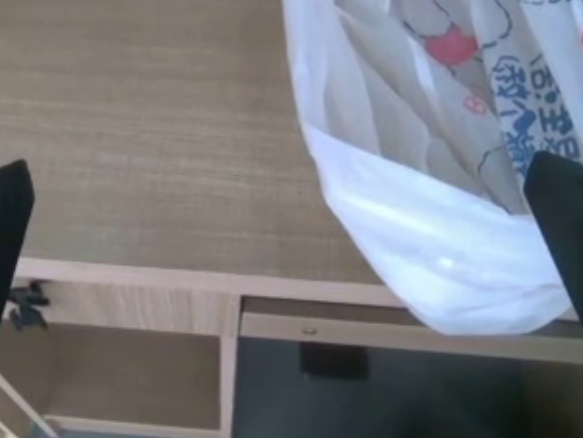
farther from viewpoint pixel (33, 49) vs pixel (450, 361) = Pixel (450, 361)
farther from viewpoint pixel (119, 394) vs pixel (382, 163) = Pixel (119, 394)
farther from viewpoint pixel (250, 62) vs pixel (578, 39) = Pixel (250, 62)
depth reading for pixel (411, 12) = 54 cm
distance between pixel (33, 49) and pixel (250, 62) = 17 cm
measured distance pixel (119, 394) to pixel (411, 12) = 68 cm
